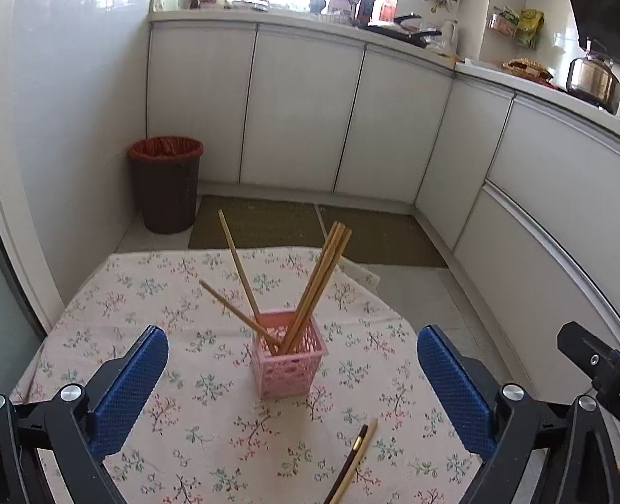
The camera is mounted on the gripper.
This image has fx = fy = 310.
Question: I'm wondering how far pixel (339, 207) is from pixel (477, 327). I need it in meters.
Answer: approximately 0.80 meters

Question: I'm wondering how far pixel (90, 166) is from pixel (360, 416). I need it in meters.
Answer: approximately 0.85 meters

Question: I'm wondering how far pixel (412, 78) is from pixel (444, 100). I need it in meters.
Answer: approximately 0.18 meters

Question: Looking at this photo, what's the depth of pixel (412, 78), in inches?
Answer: approximately 41 inches

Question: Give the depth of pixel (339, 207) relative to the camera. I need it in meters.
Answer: approximately 1.40 meters

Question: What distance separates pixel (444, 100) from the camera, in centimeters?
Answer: approximately 110 centimeters

